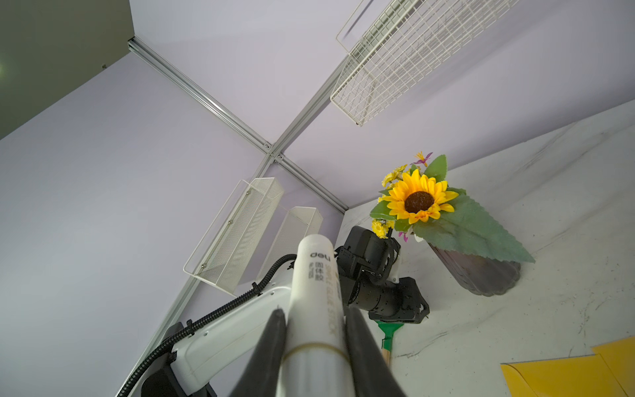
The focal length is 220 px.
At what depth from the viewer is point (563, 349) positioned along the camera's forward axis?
0.292m

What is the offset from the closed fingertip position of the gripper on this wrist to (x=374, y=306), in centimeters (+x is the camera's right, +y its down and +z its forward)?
(9.9, 12.3, 27.3)

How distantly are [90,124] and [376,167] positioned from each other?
84.7 cm

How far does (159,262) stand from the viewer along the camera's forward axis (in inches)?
24.44

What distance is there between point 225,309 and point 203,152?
1.893 feet

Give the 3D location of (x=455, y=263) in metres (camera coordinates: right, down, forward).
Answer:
(0.229, 0.106, 0.360)

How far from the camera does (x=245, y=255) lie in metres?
0.610

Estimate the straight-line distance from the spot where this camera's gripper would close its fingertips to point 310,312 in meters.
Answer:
0.014

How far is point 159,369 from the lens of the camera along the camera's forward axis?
262 mm

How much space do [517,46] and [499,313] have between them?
435mm

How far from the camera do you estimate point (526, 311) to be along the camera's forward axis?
1.114 feet

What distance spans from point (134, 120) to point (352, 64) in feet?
2.151

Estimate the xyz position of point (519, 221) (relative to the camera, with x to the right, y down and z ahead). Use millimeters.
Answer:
(382, 48, 414)

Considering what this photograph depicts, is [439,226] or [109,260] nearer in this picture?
[439,226]

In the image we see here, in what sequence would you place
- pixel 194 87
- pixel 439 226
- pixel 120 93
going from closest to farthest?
pixel 439 226 → pixel 120 93 → pixel 194 87

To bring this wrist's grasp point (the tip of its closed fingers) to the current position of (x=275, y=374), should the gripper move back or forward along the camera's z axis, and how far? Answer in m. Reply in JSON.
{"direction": "back", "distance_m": 0.032}

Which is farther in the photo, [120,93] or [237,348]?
[120,93]

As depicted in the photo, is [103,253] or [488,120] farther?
[103,253]

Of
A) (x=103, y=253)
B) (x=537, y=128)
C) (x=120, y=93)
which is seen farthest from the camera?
(x=120, y=93)

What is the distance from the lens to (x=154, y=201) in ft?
2.132

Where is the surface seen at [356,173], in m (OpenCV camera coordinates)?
(0.155, -0.069, 0.812)

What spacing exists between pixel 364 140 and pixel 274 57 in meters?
0.331

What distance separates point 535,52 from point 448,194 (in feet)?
1.182

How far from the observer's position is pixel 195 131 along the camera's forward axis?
0.760 metres

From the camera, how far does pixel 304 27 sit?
49.8 centimetres

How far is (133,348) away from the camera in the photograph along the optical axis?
0.551 metres

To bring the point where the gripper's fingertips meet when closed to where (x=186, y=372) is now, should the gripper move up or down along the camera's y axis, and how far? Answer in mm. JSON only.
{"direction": "down", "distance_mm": 152}
